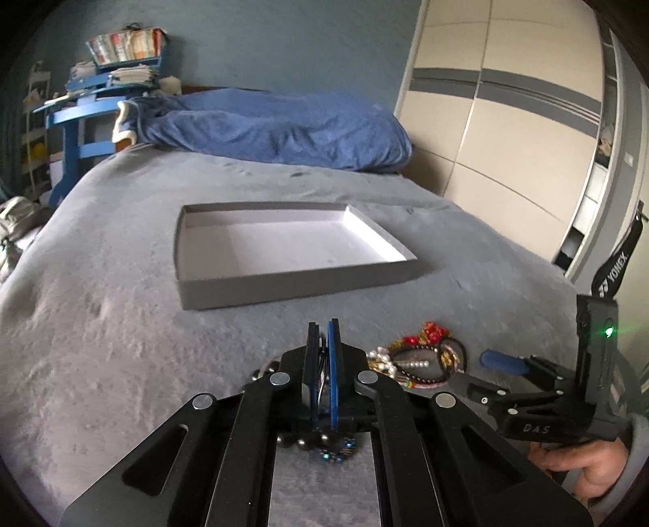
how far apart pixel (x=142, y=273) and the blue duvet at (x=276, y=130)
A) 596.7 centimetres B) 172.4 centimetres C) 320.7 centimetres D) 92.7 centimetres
D
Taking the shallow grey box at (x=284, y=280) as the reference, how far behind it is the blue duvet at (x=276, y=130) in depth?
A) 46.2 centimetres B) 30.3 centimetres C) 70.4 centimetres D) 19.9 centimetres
C
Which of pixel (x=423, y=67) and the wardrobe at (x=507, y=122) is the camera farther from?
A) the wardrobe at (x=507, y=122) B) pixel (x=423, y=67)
B
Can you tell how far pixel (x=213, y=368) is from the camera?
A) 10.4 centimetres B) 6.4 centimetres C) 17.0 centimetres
C
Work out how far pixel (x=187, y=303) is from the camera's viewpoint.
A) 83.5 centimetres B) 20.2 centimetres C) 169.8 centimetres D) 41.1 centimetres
B
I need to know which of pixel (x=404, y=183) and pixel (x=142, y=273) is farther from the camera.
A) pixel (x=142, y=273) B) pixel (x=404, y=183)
B
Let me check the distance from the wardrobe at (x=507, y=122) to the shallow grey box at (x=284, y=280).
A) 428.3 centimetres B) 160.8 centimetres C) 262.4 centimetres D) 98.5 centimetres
B
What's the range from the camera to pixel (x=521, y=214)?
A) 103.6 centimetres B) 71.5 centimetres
A
